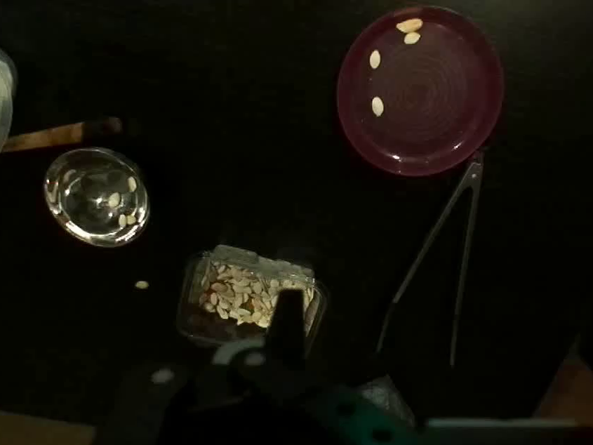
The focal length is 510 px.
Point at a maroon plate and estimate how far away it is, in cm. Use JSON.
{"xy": [437, 78], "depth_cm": 57.7}
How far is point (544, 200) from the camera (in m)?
0.645
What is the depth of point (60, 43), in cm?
57.5
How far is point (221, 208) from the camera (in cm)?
66.4
